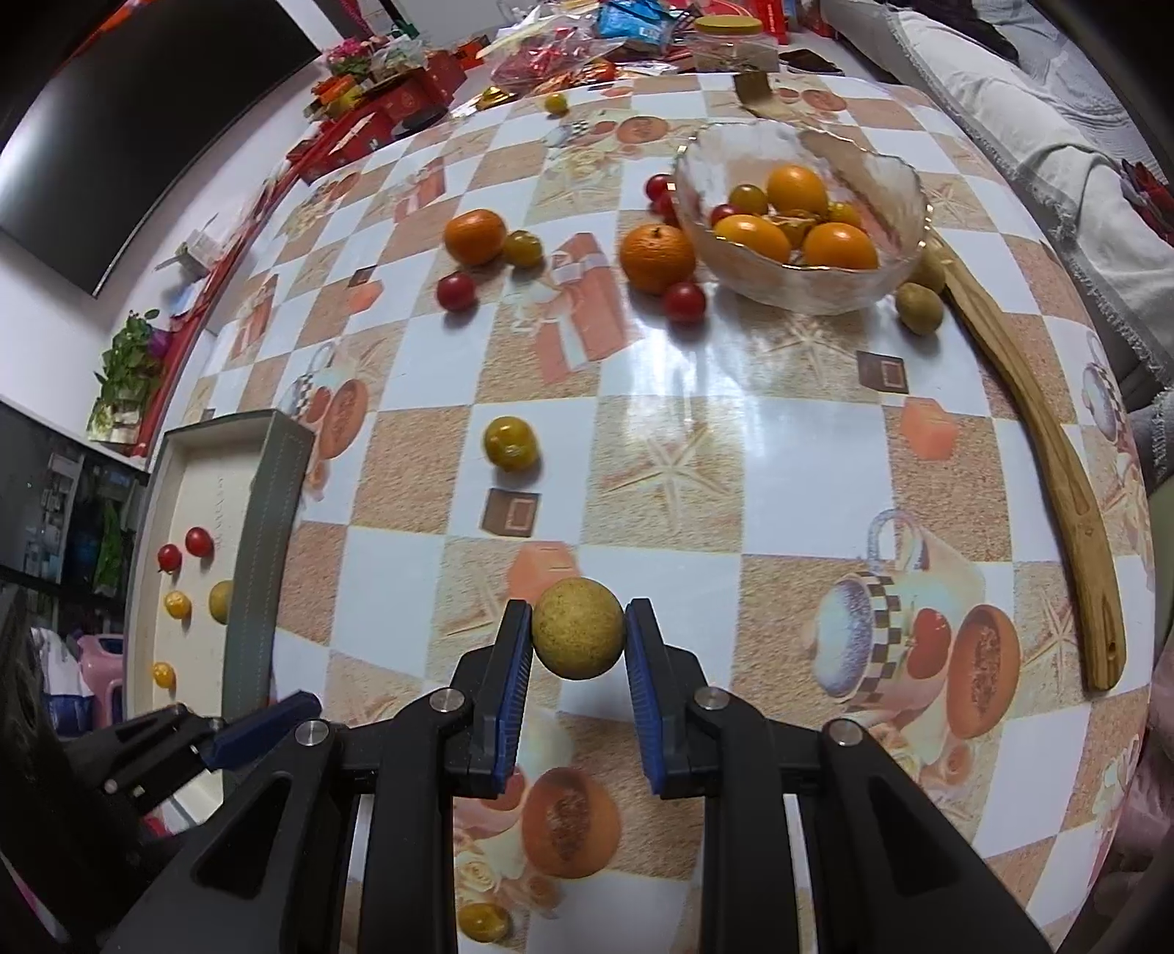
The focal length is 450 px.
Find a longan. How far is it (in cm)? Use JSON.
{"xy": [578, 628], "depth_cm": 11.1}
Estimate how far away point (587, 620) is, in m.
0.11
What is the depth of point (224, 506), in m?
0.26
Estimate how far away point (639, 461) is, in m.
0.18
